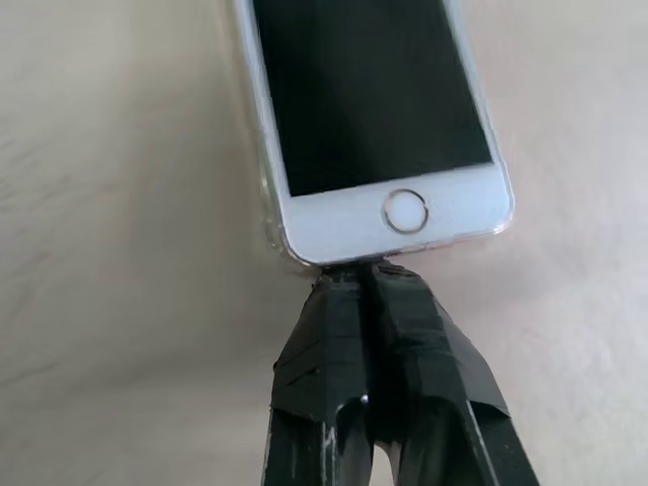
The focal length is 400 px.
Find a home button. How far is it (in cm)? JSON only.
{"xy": [405, 213], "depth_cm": 9.7}
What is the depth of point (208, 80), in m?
0.104
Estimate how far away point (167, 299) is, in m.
0.096
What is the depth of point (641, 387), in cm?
11.7
